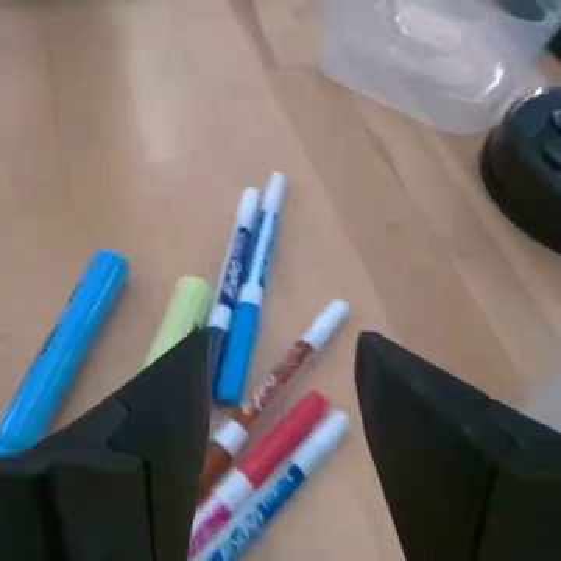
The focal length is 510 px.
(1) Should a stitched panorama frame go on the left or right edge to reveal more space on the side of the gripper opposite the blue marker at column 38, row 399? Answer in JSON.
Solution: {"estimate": "right"}
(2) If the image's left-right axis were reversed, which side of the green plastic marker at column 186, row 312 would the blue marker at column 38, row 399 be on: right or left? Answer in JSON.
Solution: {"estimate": "right"}
